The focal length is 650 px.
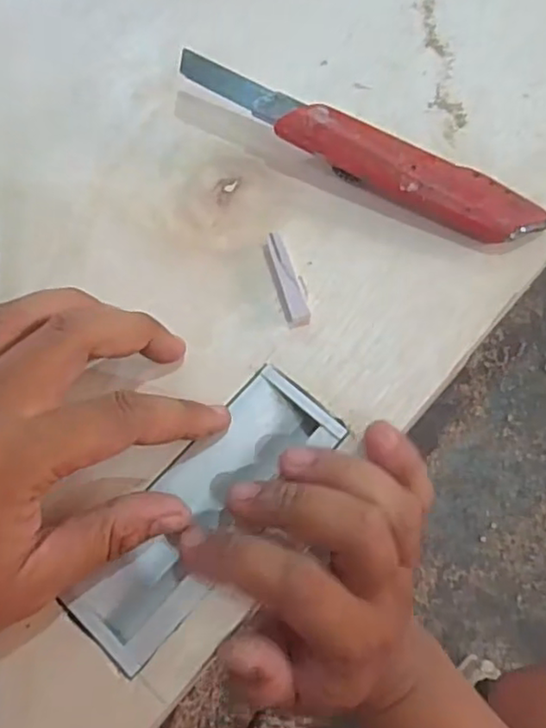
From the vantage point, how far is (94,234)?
0.325 meters

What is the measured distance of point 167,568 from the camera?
0.889 feet

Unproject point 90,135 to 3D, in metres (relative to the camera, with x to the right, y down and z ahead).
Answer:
(-0.098, -0.123, 0.347)

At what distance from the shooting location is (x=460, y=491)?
2.690 feet

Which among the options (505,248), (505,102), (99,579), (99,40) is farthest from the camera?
(99,40)

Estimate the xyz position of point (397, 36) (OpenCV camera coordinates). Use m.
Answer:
(0.071, -0.187, 0.364)

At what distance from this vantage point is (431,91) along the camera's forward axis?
347 millimetres

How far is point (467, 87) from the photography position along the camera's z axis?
0.346 meters

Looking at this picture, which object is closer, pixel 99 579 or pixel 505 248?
pixel 99 579

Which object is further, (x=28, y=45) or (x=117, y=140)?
(x=28, y=45)

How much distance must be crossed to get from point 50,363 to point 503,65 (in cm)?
28.8

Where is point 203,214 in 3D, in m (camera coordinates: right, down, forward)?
(-0.035, -0.075, 0.324)

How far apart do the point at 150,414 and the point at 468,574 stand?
0.648 meters

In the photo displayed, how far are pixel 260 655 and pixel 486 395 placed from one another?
0.690 m

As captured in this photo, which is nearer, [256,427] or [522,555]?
[256,427]

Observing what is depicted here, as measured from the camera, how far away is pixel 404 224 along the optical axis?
1.032ft

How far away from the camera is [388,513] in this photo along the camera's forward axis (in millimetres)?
250

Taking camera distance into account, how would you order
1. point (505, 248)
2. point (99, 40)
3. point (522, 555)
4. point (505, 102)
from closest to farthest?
point (505, 248) < point (505, 102) < point (99, 40) < point (522, 555)

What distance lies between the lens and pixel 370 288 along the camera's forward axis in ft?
0.994

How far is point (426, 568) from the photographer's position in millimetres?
785

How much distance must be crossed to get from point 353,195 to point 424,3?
5.62 inches

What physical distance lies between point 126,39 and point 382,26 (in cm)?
14.9

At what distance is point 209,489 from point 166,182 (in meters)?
0.160
